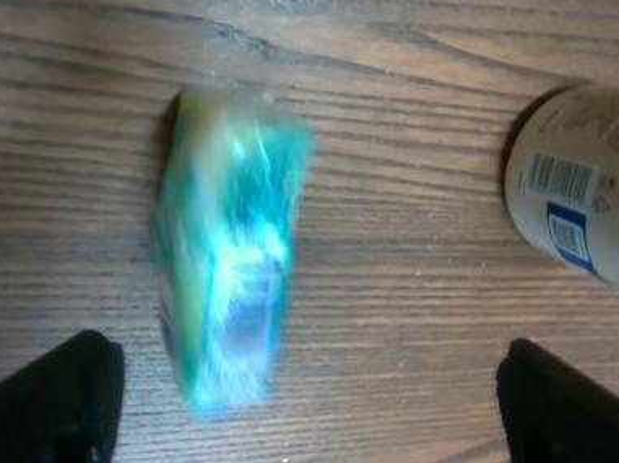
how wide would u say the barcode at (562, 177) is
1.2 cm.
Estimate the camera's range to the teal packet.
12.5 cm.
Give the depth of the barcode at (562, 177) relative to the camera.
16.8 cm.
